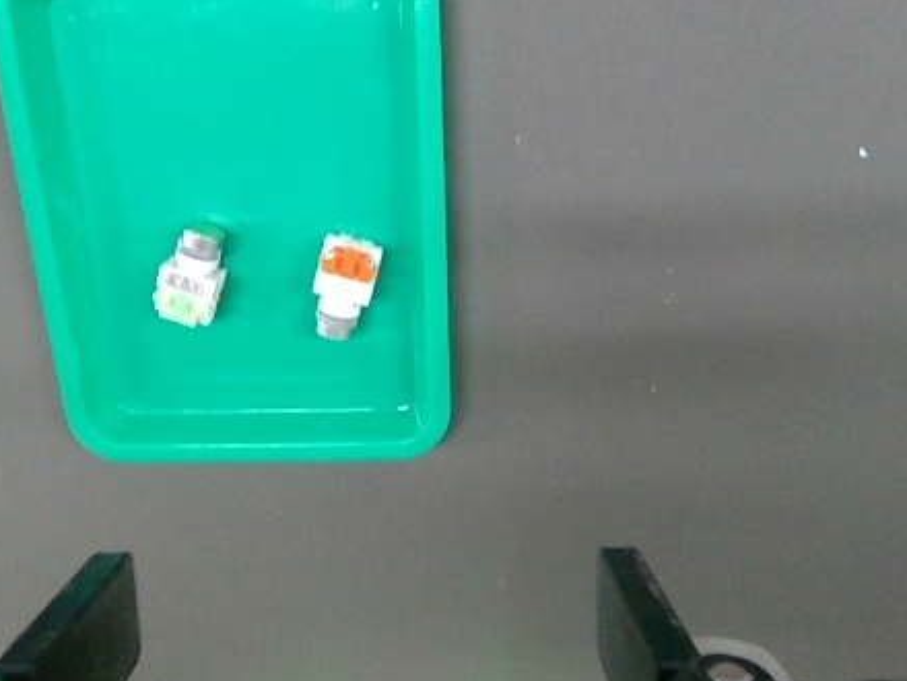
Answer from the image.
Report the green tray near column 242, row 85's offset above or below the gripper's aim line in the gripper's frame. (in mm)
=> up by 167 millimetres
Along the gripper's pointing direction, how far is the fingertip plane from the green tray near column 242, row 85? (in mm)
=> 348 millimetres
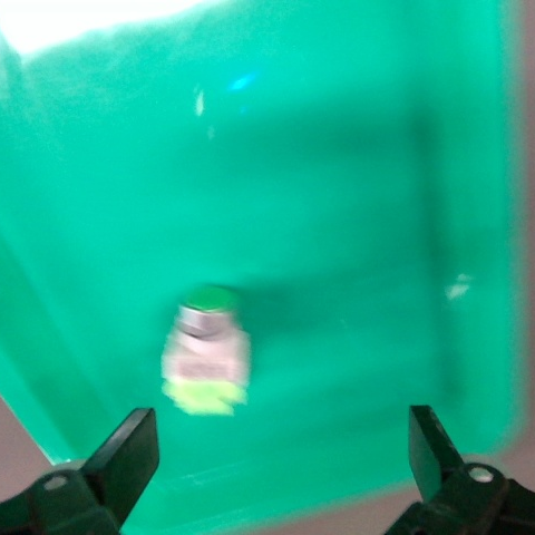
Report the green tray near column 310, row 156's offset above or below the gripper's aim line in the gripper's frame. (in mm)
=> up by 114 millimetres
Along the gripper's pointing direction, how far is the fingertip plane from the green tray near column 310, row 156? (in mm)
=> 56 millimetres
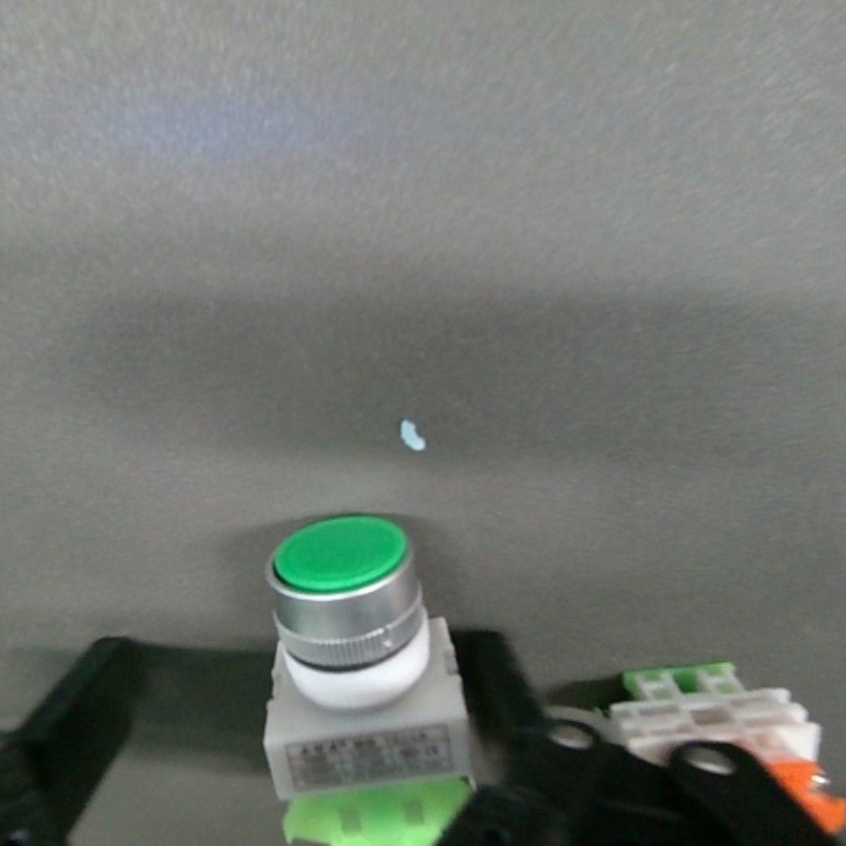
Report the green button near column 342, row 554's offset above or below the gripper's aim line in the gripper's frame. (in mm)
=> up by 43 millimetres
